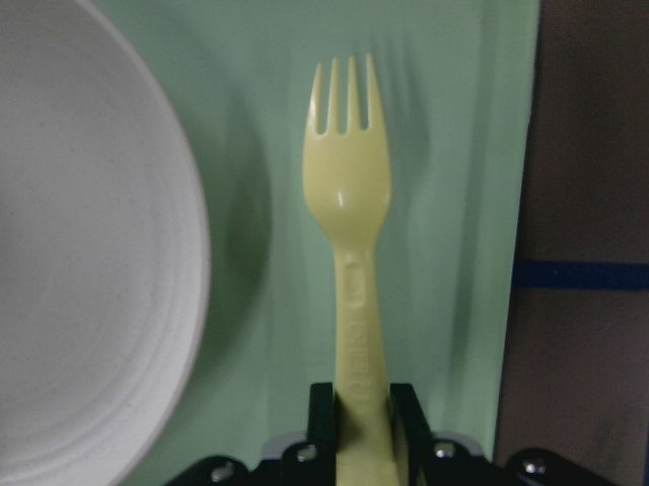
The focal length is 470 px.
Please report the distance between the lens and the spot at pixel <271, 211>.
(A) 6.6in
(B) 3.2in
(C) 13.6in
A
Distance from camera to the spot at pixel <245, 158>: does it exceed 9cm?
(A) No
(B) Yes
B
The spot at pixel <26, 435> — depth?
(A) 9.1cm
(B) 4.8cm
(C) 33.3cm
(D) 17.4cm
D
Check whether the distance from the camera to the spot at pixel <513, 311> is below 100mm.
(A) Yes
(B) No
B
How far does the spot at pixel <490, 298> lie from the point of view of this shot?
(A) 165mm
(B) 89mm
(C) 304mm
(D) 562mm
A
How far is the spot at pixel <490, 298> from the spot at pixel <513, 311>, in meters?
0.012m
